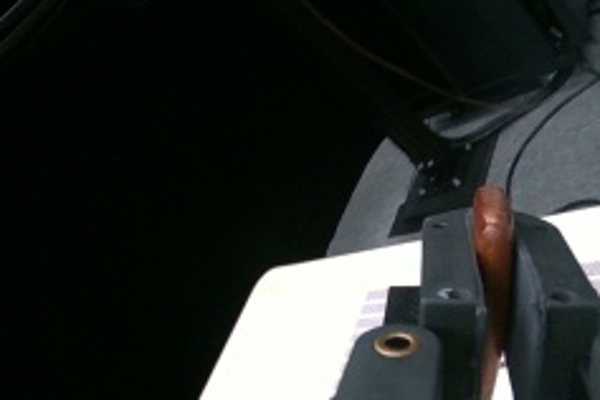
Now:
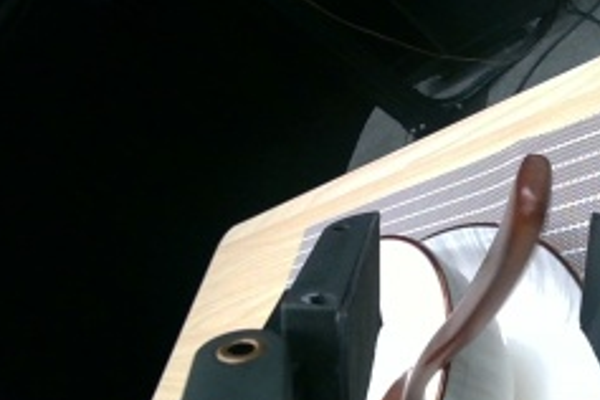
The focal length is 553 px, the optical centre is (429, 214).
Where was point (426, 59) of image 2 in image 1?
[441, 98]
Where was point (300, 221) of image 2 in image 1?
[358, 280]
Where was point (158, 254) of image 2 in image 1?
[159, 267]
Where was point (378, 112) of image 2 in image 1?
[387, 143]
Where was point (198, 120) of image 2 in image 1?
[214, 135]
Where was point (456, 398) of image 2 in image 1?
out of view
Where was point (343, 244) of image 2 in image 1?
on the gripper
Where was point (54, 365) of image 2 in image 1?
[42, 375]
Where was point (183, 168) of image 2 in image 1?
[193, 182]
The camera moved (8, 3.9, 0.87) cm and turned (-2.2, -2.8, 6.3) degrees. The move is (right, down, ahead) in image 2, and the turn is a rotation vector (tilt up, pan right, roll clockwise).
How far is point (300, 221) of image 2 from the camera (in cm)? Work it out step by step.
Match in image 1: (358, 280)
Lens distortion: small
Corrected for the turn = (358, 280) rotated by (2.2, 2.8, -6.3) degrees = (392, 264)
Parallax in x = 392 - 300 = 92 px
Pixels from centre = 392 - 429 = -37 px
Depth = (focal length * move right - pixels from centre * move ahead) / parallax = (553 * 8 - (-37) * 0.87) / 92 = (4424 - (-32.19)) / 92 = 4456.19 / 92 = 48.4 cm
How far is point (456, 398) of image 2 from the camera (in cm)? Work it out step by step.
Match in image 1: out of view, so can't triangulate
Estimated depth ≈ 15.7 cm
